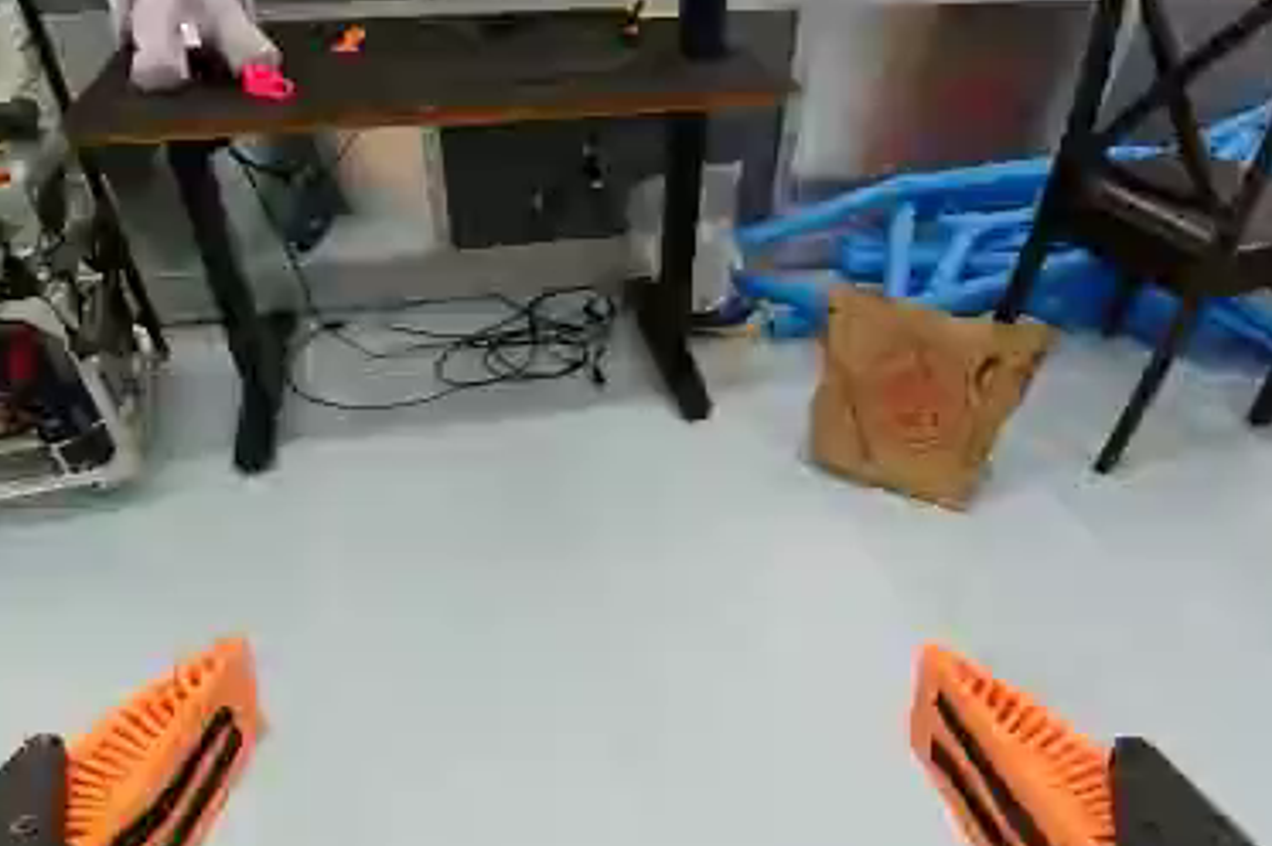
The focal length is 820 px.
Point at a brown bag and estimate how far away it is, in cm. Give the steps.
Position in the image: (922, 397)
Edges: (818, 378), (1008, 419)
Size in pixels = √((1008 - 818)² + (419 - 378)²) = 194 px
True size ≈ 32.2 cm
Distance = focal length × true size / size in pixels = 820 × 32.2 / 194 = 136.1 cm
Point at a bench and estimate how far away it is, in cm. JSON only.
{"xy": [455, 83], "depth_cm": 125.9}
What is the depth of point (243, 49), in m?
1.224
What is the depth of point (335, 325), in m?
1.935
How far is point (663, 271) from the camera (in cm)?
168.9
